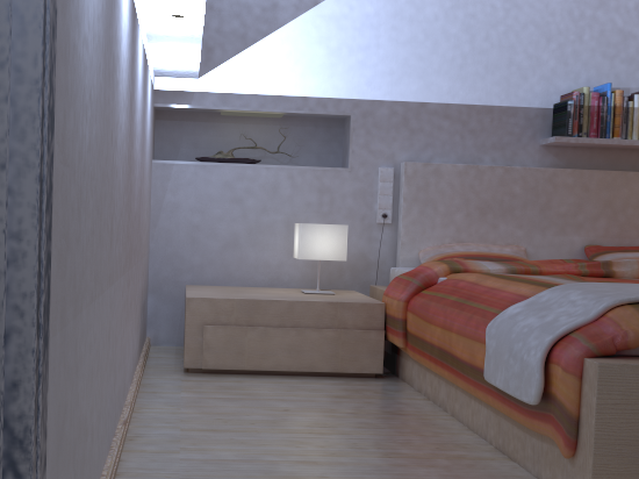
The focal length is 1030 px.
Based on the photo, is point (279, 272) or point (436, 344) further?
point (279, 272)

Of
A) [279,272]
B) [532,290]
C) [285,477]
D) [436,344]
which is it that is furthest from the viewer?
[279,272]

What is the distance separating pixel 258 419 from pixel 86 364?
1.56 meters

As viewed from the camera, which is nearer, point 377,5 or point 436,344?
point 436,344

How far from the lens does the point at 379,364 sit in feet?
14.6

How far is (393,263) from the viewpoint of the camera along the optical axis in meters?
5.41

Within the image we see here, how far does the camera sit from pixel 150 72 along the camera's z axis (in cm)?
466

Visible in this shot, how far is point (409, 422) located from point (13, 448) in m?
2.40

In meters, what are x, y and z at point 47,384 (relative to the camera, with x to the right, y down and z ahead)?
(-0.34, 0.18, 1.27)

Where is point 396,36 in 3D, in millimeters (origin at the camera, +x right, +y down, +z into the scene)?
(394, -1041, 5398)

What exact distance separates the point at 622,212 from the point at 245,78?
2.07 metres

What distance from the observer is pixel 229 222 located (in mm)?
5299

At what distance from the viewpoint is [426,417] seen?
3.57 metres

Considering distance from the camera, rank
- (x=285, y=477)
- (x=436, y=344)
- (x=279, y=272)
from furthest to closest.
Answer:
(x=279, y=272)
(x=436, y=344)
(x=285, y=477)

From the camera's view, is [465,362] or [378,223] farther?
[378,223]

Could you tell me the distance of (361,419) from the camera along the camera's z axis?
3483 millimetres

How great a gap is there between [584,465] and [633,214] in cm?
326

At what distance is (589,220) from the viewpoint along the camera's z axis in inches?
214

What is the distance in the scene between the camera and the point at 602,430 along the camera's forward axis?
7.88ft

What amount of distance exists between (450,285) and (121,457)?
5.24ft

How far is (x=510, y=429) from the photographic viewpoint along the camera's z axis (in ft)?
9.80

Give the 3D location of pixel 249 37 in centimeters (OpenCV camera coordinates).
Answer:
(-36, -102, 530)

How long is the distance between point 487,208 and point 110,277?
10.5 feet
